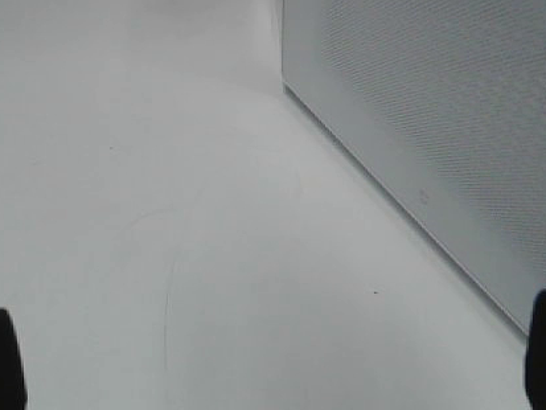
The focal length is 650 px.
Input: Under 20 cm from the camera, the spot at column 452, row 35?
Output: No
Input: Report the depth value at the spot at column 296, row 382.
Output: 38.0 cm
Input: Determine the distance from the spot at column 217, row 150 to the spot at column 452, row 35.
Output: 21.6 cm
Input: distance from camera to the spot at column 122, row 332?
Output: 40.1 cm
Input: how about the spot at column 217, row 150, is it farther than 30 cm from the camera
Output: Yes
